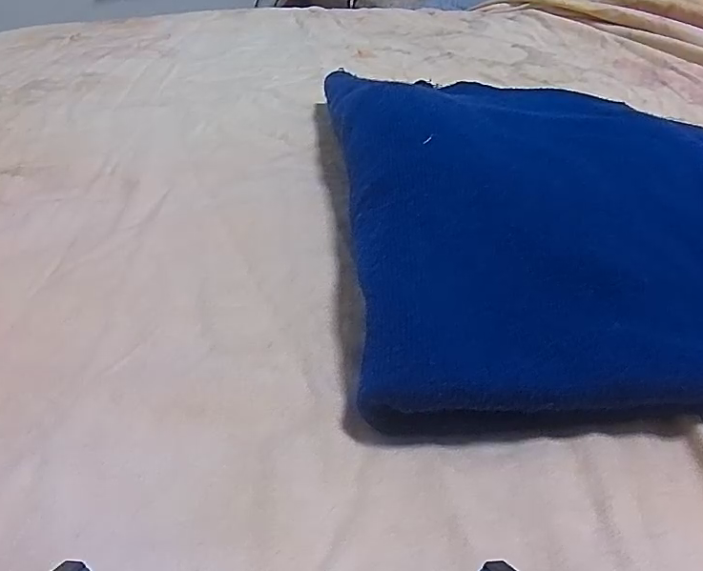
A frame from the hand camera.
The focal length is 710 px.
Between point column 270, row 73 and point column 507, row 361, the one lying at greater depth is point column 270, row 73.
As the crow flies, point column 476, row 486 to point column 507, row 361 is four centimetres.
The direct distance between point column 646, row 361 and point column 232, row 340 works out to fourteen centimetres.
Looking through the camera, point column 232, row 340 is about twenty-four centimetres away.
Weighing point column 646, row 361 against point column 246, row 24 for camera distance, the nearer is point column 646, row 361.
From the viewpoint of this photo, point column 342, row 374 is twenty-three centimetres away.
